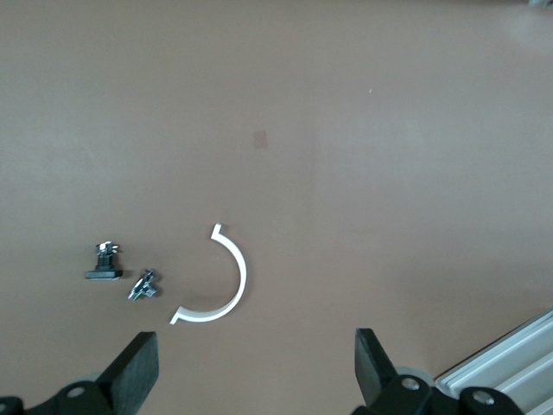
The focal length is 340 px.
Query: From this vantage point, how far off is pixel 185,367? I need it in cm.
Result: 61.7 centimeters
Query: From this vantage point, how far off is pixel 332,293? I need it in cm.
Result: 61.9 centimeters
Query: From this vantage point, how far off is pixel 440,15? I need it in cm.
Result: 58.7 centimeters
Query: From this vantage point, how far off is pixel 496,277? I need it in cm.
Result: 63.0 centimeters
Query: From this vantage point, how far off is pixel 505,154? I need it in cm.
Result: 61.2 centimeters
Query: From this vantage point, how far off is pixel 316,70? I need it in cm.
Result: 58.5 centimeters
